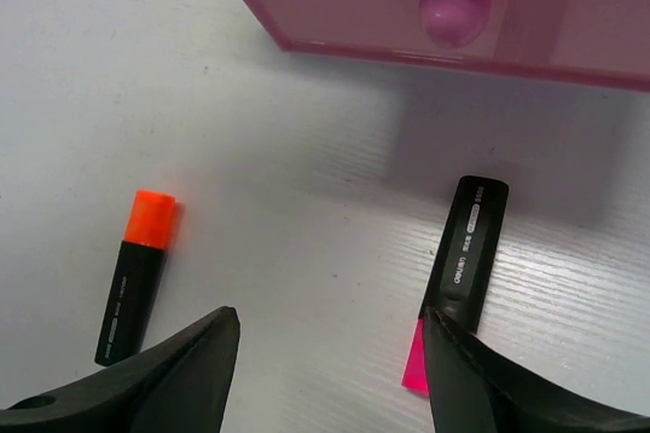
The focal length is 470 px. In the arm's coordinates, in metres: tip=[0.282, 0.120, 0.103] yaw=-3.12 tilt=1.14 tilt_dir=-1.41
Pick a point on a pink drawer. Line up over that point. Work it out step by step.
Pink drawer: pixel (634, 29)
Spot straight below the gripper: (392, 341)
Offset right in the image ≈ 0.092 m
Offset up in the image ≈ 0.073 m
Image right, in the arm's axes = (cos(yaw), sin(yaw)) = (cos(-3.12), sin(-3.12)) = (-1.000, -0.022)
Image up, in the arm's axes = (-sin(yaw), cos(yaw)) = (0.022, -1.000)
Move = offset right * image right + offset up * image up = 0.092 * (-1.000, -0.022) + 0.073 * (0.022, -1.000) = (-0.090, -0.075) m
Goal = tip + move = (0.282, 0.120) + (-0.090, -0.075) = (0.192, 0.045) m
Length of the move = sqrt((-0.090)^2 + (-0.075)^2) = 0.117 m
Lined up already (within 0.02 m)? 0.117 >= 0.02, so no
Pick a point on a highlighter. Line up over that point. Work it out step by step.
Highlighter: pixel (458, 284)
Spot straight below the gripper: (392, 341)
Offset right in the image ≈ 0.035 m
Offset up in the image ≈ 0.023 m
Image right, in the arm's axes = (cos(yaw), sin(yaw)) = (cos(-3.12), sin(-3.12)) = (-1.000, -0.022)
Image up, in the arm's axes = (-sin(yaw), cos(yaw)) = (0.022, -1.000)
Move = offset right * image right + offset up * image up = 0.035 * (-1.000, -0.022) + 0.023 * (0.022, -1.000) = (-0.034, -0.024) m
Goal = tip + move = (0.282, 0.120) + (-0.034, -0.024) = (0.248, 0.096) m
Length of the move = sqrt((-0.034)^2 + (-0.024)^2) = 0.042 m
Lined up already (within 0.02 m)? 0.042 >= 0.02, so no
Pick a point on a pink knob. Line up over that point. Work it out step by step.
Pink knob: pixel (454, 5)
Spot straight below the gripper: (392, 341)
Offset right in the image ≈ 0.046 m
Offset up in the image ≈ 0.075 m
Image right, in the arm's axes = (cos(yaw), sin(yaw)) = (cos(-3.12), sin(-3.12)) = (-1.000, -0.022)
Image up, in the arm's axes = (-sin(yaw), cos(yaw)) = (0.022, -1.000)
Move = offset right * image right + offset up * image up = 0.046 * (-1.000, -0.022) + 0.075 * (0.022, -1.000) = (-0.044, -0.076) m
Goal = tip + move = (0.282, 0.120) + (-0.044, -0.076) = (0.238, 0.044) m
Length of the move = sqrt((-0.044)^2 + (-0.076)^2) = 0.088 m
Lined up already (within 0.02 m)? 0.088 >= 0.02, so no
